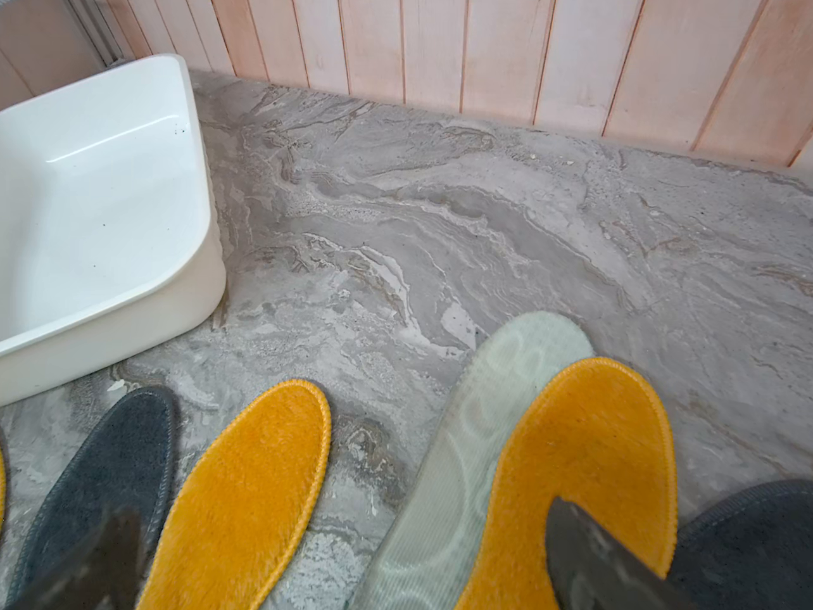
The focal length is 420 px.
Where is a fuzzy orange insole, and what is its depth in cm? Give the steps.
Position in the image: (245, 501)
Opposite edges: (171, 509), (288, 561)
Size in the image = sqrt((288 - 171)^2 + (561 - 509)^2) = 128 px
Physical size: about 7.5 cm
Depth = focal length * physical size / size in the image = 420 * 7.5 / 128 = 24.6 cm
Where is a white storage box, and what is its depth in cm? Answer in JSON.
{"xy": [59, 266], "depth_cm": 40.1}
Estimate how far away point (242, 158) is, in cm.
46.6
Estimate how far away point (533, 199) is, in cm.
35.3
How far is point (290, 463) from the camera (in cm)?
25.4
